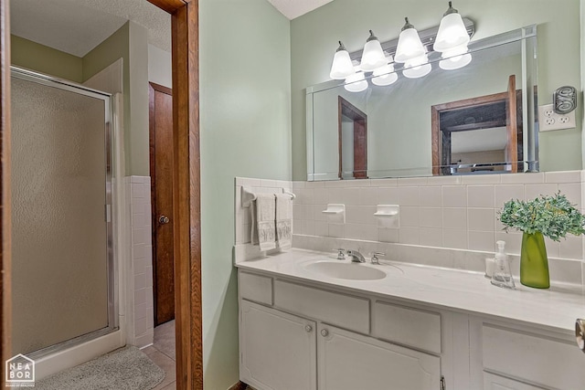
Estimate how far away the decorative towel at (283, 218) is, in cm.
175.7
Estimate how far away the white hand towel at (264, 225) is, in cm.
161.7
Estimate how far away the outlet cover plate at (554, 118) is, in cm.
117.8
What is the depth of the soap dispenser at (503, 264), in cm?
114.2
